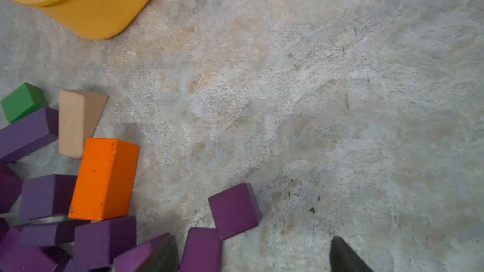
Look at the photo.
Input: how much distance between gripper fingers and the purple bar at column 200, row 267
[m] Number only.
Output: 0.094
